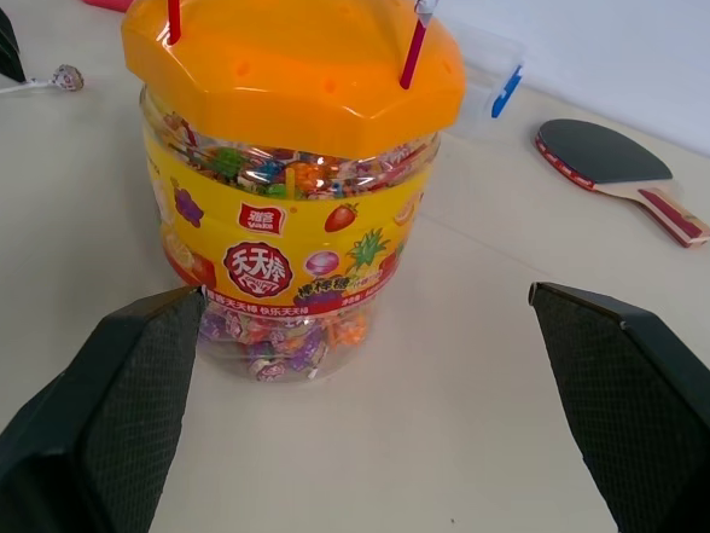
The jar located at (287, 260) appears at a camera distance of 0.201 m.
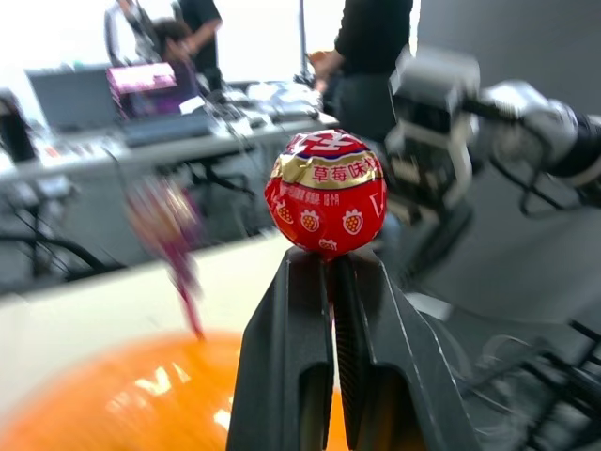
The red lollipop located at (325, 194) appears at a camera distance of 0.080 m.
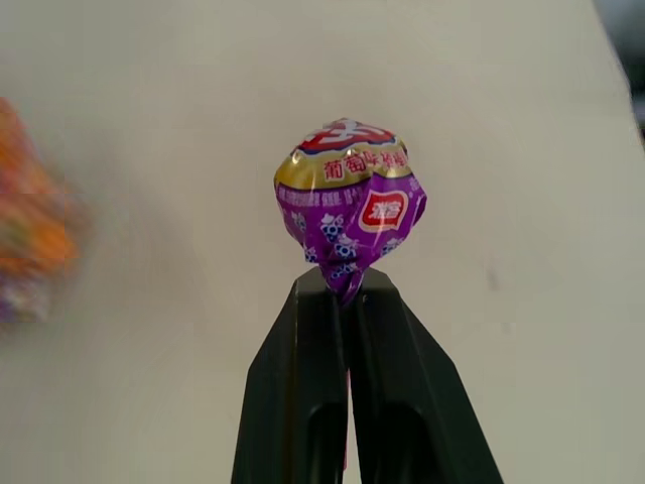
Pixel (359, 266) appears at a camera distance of 0.079 m.
